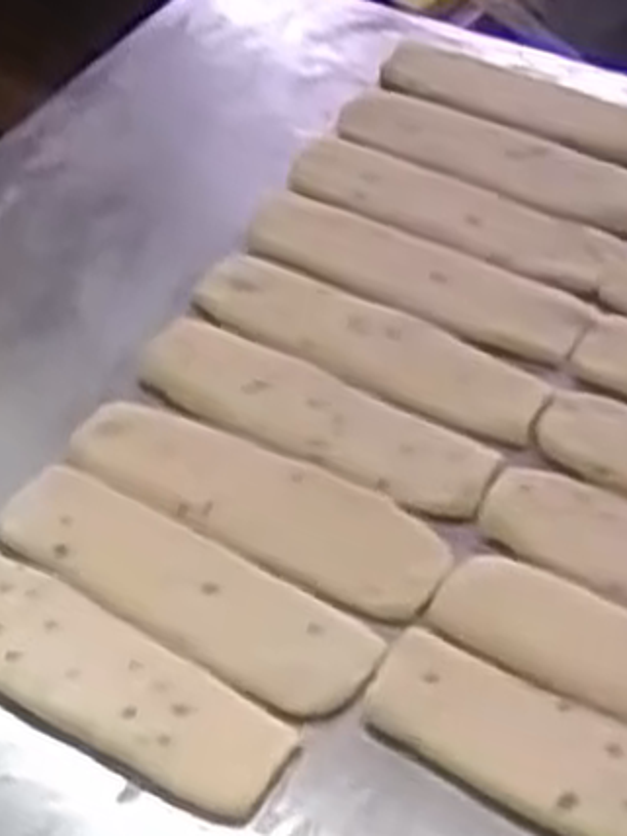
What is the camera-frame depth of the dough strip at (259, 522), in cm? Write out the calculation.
Edges: (96, 411), (435, 590)
Physical span across the view: about 17.9 cm
Span in pixels = sqrt((435 - 96)^2 + (590 - 411)^2) = 383 px
Focal length: about 1560 px
Distance from the camera = focal length * physical span / span in pixels = 1560 * 17.9 / 383 = 72.9 cm
